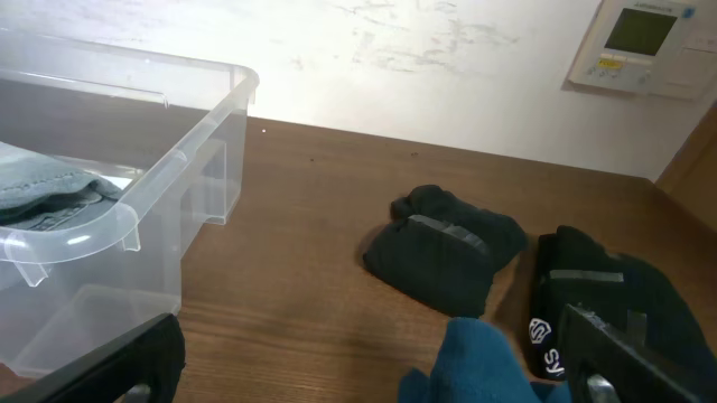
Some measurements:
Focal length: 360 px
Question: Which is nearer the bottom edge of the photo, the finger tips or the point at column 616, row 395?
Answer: the point at column 616, row 395

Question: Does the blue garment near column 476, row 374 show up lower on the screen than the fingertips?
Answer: yes

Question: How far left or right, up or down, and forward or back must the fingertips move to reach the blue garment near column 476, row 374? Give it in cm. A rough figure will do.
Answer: 5cm right, 6cm down, 4cm forward

